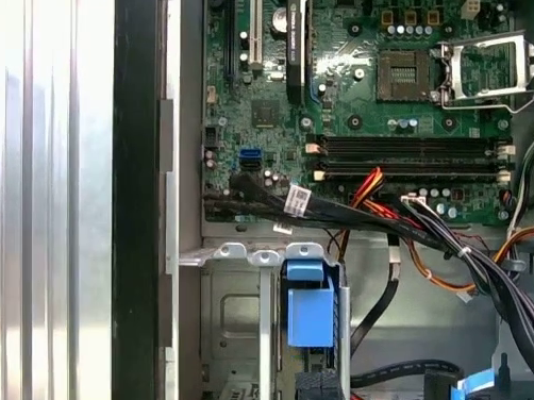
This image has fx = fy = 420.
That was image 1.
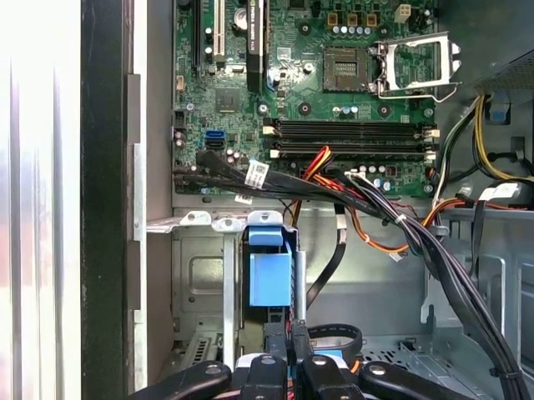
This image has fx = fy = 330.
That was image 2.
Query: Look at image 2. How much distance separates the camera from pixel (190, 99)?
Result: 0.300 metres
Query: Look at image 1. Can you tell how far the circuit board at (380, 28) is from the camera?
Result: 0.339 metres
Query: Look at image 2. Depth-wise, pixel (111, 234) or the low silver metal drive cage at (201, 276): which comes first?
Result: pixel (111, 234)
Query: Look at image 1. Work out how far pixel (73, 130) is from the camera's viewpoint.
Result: 0.366 metres
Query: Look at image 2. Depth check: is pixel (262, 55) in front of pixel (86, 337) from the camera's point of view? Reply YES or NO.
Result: NO
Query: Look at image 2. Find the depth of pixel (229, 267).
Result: 0.166 metres
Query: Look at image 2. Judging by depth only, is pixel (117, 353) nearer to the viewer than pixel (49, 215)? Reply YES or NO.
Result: YES
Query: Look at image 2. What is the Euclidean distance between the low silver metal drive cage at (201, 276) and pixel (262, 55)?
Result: 0.201 metres
